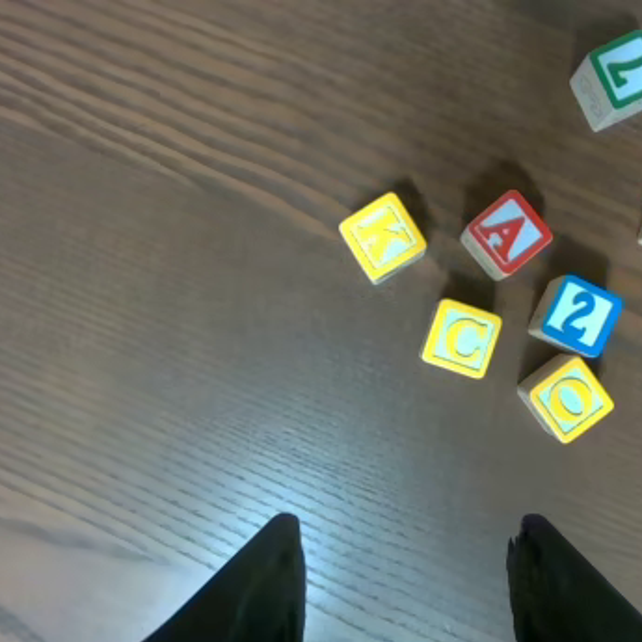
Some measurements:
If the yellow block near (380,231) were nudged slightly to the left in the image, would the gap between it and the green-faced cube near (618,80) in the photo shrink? no
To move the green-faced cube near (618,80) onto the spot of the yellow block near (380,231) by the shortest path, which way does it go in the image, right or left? left
